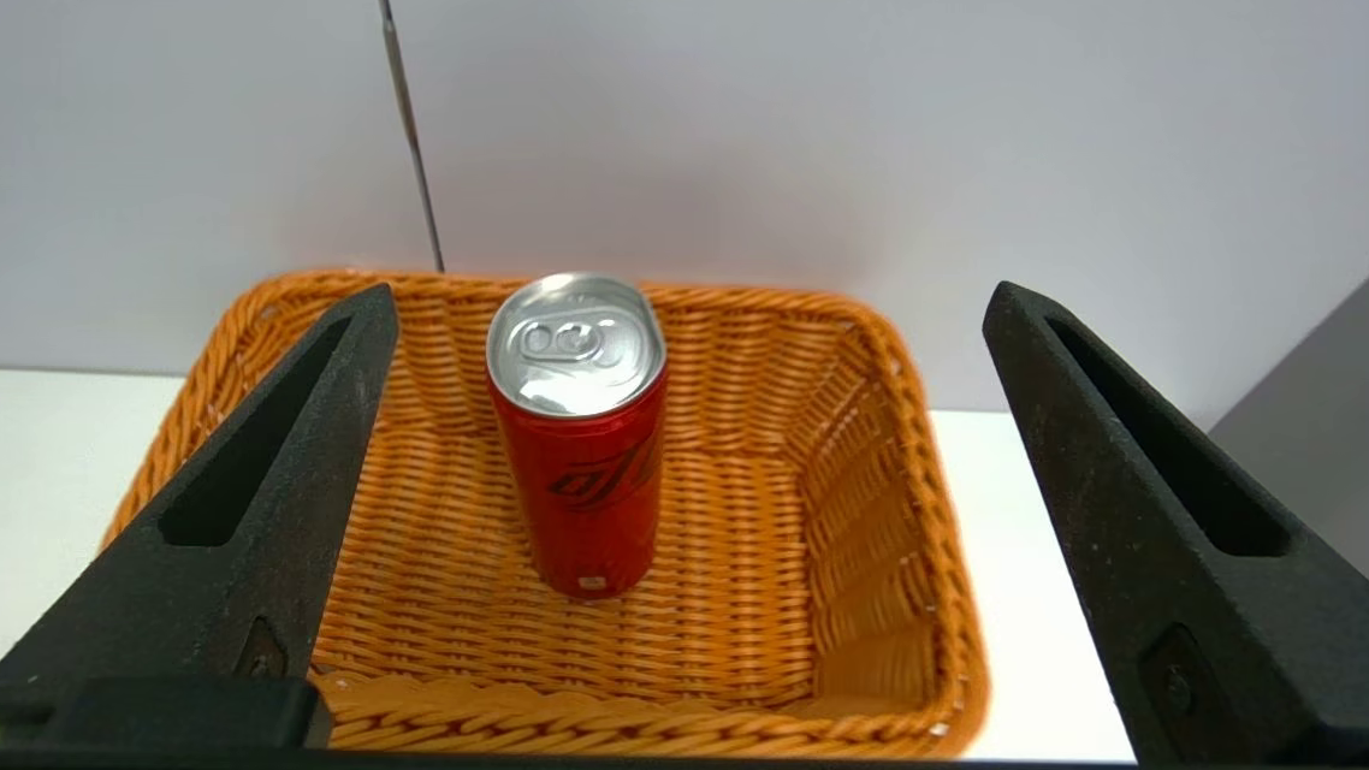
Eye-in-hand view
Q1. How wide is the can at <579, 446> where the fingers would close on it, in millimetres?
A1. 48 mm

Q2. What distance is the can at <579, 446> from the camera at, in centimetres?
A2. 22.9 cm

